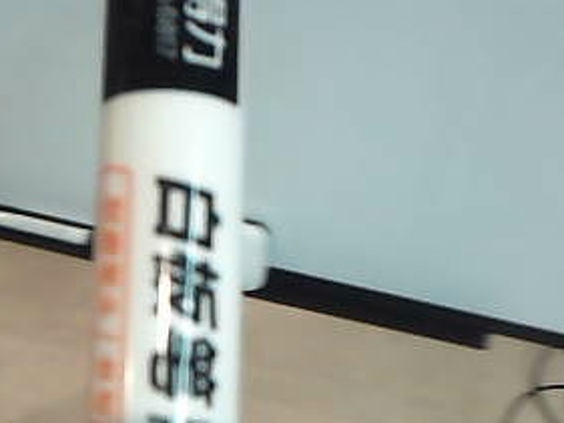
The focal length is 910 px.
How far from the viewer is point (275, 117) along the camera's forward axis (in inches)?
27.74

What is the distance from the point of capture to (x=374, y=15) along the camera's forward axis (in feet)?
2.09

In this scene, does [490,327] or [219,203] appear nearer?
[219,203]

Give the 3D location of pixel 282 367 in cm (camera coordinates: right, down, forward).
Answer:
(0.0, 28.6, 164.9)

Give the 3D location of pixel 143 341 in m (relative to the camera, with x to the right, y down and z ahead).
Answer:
(-0.014, 0.013, 0.089)

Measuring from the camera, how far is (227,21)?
0.10m

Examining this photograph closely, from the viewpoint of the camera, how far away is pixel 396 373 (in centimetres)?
165.2

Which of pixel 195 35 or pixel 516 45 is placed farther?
pixel 516 45

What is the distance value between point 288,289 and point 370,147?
0.15 m

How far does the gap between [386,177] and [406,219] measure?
40mm

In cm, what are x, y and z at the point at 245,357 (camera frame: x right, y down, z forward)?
(-6.7, 27.1, 167.1)

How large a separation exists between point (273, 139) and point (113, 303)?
0.63m

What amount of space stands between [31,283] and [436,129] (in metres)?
1.32

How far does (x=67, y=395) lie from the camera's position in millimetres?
1569

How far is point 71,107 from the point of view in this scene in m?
0.76

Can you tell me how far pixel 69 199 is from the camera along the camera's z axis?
2.668 feet

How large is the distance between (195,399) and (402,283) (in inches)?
26.61

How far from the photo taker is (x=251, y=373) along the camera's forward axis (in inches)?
64.41

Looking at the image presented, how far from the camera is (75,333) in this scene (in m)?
1.70

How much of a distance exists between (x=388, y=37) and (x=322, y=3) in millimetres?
51

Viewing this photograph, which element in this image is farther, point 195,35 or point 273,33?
point 273,33
